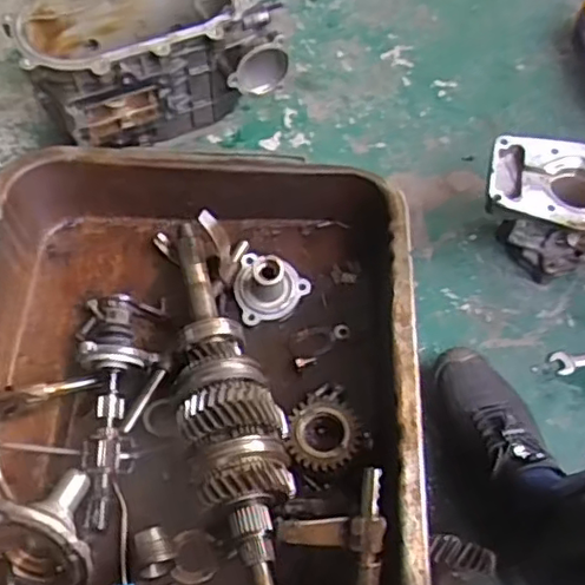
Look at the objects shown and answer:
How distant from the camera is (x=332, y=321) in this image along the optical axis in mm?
794

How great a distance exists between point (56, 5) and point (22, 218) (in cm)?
26.0

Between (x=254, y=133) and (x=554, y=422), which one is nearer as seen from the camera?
(x=554, y=422)

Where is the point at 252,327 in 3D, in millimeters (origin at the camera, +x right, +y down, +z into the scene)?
(-44, 39, 802)

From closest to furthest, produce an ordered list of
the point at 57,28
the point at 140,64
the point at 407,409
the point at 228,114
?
the point at 407,409, the point at 140,64, the point at 57,28, the point at 228,114

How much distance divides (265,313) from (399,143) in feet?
1.01

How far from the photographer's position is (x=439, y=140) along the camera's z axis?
0.93 m

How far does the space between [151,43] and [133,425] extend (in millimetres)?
405

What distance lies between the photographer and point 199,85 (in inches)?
35.16

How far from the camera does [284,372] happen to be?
797 mm

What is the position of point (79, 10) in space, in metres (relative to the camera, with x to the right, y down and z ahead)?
(-0.247, -0.328, 0.856)

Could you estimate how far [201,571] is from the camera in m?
0.67

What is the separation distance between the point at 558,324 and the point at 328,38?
0.51m

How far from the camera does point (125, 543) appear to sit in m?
0.66

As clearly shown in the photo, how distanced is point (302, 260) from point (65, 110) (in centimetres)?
31.5

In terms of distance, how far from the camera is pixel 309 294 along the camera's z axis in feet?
2.65

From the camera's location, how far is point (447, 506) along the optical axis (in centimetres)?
69.1

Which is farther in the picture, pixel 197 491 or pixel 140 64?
pixel 140 64

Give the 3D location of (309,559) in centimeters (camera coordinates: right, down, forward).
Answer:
(1.6, 25.6, 67.3)

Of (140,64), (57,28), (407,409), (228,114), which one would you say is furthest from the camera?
(228,114)

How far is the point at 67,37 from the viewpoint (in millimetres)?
877

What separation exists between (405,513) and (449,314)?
27.6cm

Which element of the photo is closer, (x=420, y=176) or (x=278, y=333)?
(x=278, y=333)
